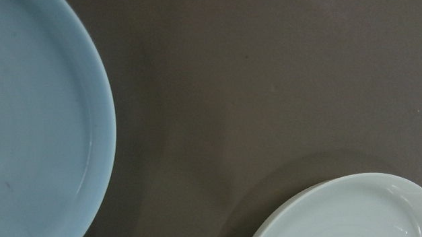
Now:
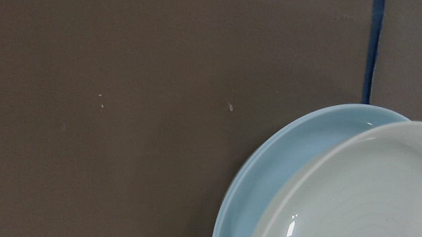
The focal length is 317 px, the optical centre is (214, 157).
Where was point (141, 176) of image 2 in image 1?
out of view
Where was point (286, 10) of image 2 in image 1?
out of view
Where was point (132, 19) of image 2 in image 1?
out of view
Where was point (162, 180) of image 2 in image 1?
out of view
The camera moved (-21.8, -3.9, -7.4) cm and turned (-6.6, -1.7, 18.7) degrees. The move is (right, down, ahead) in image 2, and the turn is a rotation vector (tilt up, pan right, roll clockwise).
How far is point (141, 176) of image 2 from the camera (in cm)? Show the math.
In image 1: out of view, so can't triangulate
Depth by eye ≈ 19.0 cm
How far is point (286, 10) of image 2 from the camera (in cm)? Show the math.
In image 1: out of view, so can't triangulate
Depth by eye ≈ 20.1 cm
